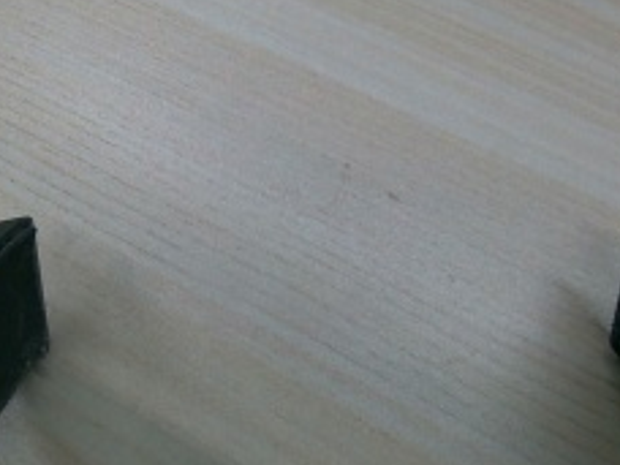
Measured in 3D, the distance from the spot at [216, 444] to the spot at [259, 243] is 3 centimeters.
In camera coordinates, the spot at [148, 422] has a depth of 9 centimeters.
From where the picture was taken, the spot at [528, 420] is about 10 centimeters away.
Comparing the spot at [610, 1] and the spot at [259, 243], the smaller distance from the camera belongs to the spot at [259, 243].
